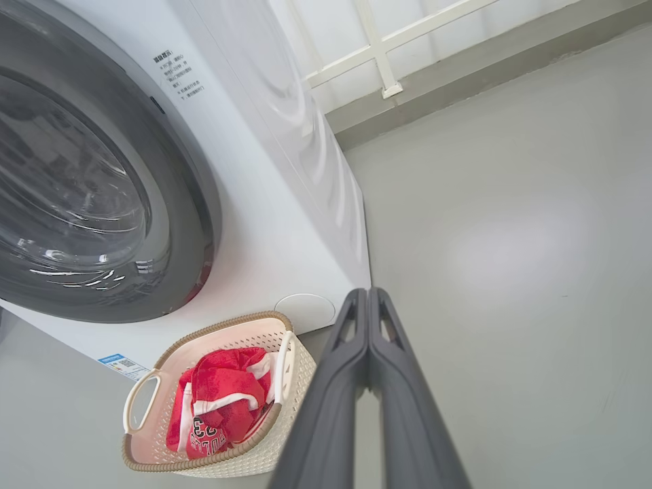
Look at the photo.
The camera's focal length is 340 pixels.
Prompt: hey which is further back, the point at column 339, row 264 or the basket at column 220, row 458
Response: Looks like the point at column 339, row 264.

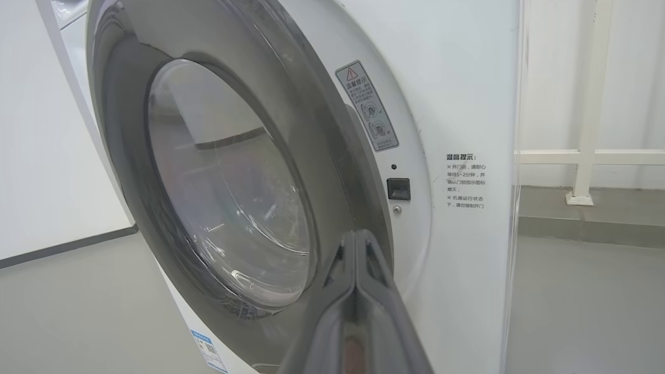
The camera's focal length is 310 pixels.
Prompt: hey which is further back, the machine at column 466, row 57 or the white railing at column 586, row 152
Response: Looks like the white railing.

